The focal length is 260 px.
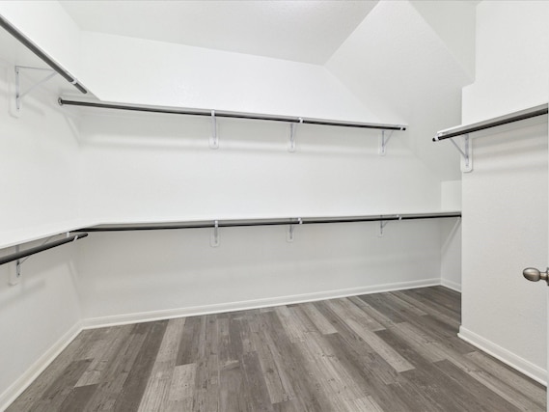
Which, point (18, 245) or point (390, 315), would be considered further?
point (390, 315)

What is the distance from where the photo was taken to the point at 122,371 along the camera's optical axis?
1.52m

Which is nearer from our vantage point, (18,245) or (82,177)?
(18,245)

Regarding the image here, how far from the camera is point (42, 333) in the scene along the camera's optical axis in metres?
1.56

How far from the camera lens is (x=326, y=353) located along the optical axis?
5.43 feet

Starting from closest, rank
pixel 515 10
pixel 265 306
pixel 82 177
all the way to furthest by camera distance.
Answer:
1. pixel 515 10
2. pixel 82 177
3. pixel 265 306

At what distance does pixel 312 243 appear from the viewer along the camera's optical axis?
97.5 inches

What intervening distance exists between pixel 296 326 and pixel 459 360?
1.04 metres

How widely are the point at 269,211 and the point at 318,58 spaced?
141cm

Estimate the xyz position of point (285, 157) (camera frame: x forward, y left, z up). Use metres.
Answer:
(2.37, -0.10, 0.43)

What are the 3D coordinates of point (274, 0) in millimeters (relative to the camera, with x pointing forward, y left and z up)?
(1637, -2, 1277)

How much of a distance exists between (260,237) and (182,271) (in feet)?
2.32

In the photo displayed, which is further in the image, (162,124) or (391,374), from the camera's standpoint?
(162,124)

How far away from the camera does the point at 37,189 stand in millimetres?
1511

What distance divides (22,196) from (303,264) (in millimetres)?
1999

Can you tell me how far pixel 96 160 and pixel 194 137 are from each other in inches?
28.7

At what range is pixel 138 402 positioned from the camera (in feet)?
4.25

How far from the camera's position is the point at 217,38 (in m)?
2.01

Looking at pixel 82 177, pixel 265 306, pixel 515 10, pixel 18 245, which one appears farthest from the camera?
pixel 265 306

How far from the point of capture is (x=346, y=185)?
2.53 meters

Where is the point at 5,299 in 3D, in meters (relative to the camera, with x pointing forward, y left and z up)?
(1.29, 1.30, -0.45)

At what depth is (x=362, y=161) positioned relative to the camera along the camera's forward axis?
8.41 feet

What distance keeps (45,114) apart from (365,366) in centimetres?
241
